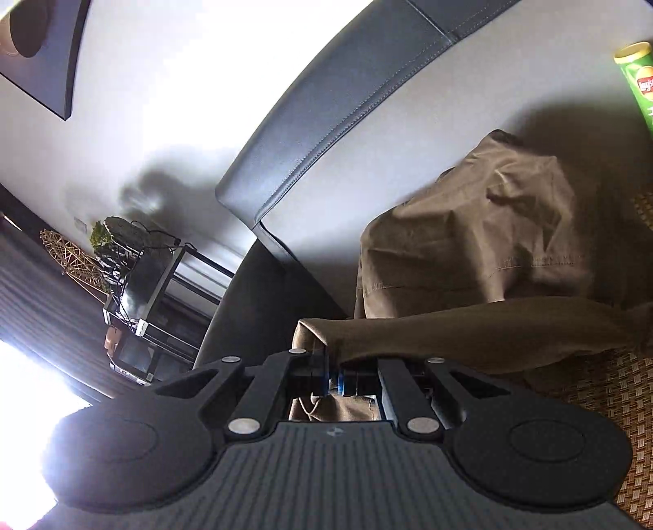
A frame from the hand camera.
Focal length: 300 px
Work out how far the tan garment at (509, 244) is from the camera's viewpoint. 301 mm
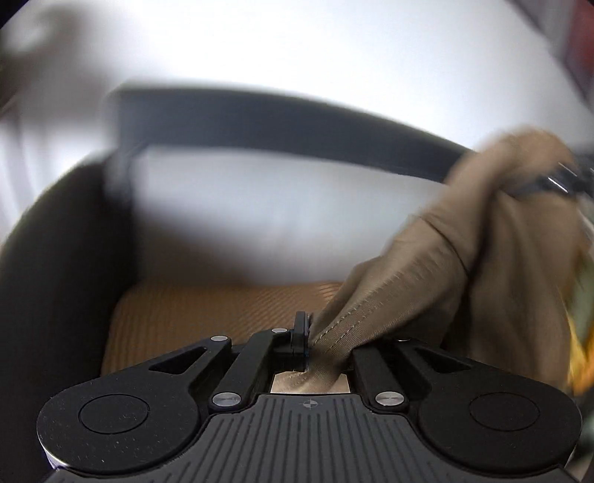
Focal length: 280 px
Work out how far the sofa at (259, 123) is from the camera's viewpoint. 451 mm
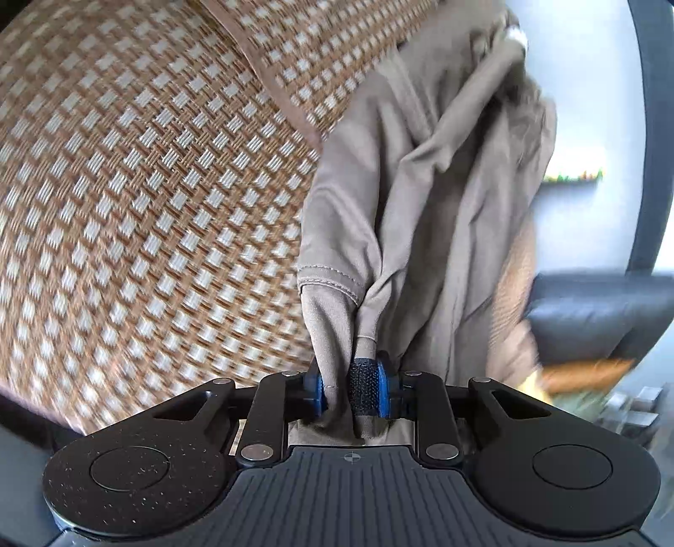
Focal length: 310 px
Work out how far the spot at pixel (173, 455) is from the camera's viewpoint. 52 mm
